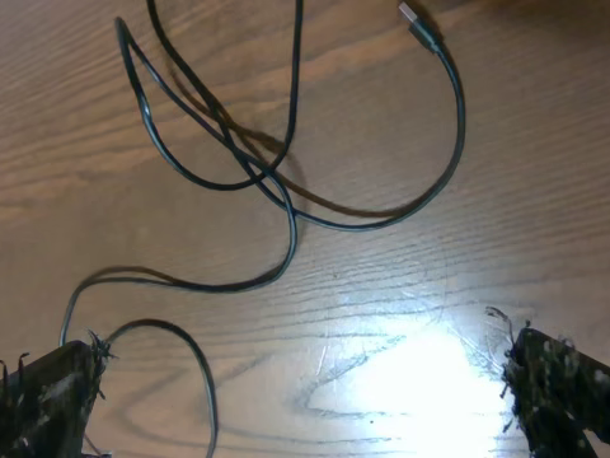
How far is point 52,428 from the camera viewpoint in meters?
0.08

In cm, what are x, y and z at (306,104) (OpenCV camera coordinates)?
(0.1, -8.5, 28.3)

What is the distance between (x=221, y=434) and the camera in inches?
14.01

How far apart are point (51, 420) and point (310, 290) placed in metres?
0.23

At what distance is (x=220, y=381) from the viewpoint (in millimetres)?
346

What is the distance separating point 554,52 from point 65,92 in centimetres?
36.2

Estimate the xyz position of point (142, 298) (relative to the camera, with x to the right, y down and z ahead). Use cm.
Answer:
(-14.2, 6.1, 35.6)

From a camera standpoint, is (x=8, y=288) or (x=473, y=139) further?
(x=8, y=288)

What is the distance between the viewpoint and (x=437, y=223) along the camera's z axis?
0.27m

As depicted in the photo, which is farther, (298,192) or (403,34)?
(298,192)

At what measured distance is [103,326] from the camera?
1.232 ft

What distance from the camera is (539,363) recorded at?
0.09 meters

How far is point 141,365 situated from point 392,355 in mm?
226

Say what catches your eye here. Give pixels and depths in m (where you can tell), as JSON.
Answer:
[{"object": "black cable", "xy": [294, 228]}, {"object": "wooden bench", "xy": [561, 191], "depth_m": 0.246}]

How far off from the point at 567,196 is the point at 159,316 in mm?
315

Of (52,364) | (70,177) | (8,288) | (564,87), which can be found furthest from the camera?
(8,288)

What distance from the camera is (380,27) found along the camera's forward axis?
0.26 m

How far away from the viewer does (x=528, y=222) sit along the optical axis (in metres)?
0.26
